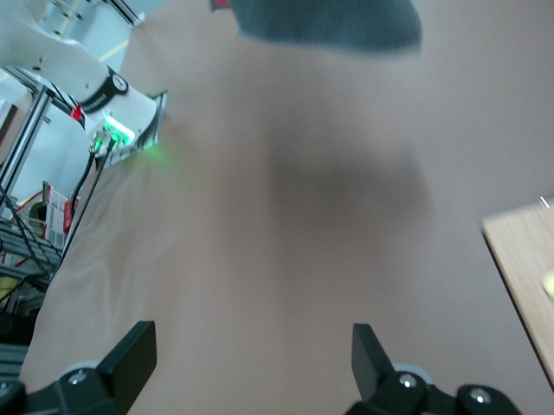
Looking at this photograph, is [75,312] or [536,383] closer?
[536,383]

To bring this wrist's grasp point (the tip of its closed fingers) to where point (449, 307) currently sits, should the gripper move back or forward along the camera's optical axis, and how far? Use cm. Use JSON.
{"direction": "forward", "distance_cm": 20.5}

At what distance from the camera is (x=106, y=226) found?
0.752 meters

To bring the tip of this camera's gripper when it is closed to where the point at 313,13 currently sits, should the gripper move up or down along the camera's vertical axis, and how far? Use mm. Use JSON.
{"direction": "up", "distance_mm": 254}

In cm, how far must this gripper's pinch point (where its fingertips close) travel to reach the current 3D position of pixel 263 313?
32.1

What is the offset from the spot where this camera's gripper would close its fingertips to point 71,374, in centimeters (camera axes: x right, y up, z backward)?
(-5.5, 0.7, 5.8)

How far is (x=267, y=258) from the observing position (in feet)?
1.675

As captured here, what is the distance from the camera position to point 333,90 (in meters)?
0.604

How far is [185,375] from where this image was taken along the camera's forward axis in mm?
486

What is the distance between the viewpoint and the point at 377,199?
468mm

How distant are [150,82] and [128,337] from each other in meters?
0.999

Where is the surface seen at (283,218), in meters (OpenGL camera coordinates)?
(0.007, -0.015, -0.530)

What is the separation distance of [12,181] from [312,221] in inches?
54.02

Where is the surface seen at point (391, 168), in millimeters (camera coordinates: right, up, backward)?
(161, 58, -479)

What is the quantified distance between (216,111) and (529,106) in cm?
57.0

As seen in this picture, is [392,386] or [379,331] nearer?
[392,386]

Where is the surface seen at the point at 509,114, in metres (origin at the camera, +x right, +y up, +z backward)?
(0.300, 0.123, -0.432)

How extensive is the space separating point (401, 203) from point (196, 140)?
472 mm

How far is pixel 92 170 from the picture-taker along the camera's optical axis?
35.69 inches

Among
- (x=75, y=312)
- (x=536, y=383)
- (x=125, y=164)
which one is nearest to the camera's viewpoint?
(x=536, y=383)

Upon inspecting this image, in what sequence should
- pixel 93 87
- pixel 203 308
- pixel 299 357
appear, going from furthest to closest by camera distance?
pixel 93 87
pixel 203 308
pixel 299 357

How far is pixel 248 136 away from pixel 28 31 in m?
0.442

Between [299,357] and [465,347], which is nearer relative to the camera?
[465,347]

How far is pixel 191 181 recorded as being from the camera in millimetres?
679

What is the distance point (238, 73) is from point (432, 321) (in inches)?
25.80

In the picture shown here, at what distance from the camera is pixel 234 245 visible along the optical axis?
21.75 inches

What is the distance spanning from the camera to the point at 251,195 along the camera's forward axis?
1.914ft
